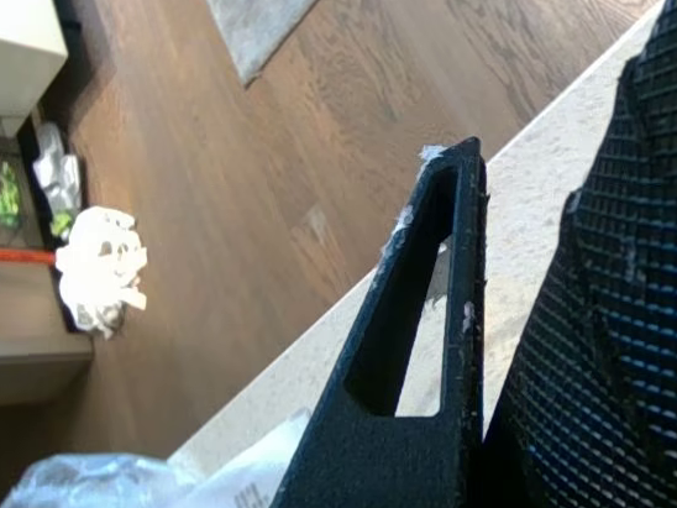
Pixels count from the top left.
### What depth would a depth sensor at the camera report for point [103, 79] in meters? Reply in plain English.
From where the picture was taken, point [103, 79] is about 2.70 m away.

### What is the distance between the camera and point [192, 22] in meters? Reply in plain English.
Looking through the camera, point [192, 22] is about 2.36 m away.

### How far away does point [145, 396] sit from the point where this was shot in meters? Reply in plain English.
The image puts point [145, 396] at a depth of 2.45 m.

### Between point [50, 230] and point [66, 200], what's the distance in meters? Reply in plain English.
The actual distance between point [50, 230] and point [66, 200] is close to 0.11 m.

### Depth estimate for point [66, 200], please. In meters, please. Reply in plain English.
The depth of point [66, 200] is 2.75 m.

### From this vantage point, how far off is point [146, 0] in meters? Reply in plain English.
The z-distance from the camera to point [146, 0] is 2.55 m.

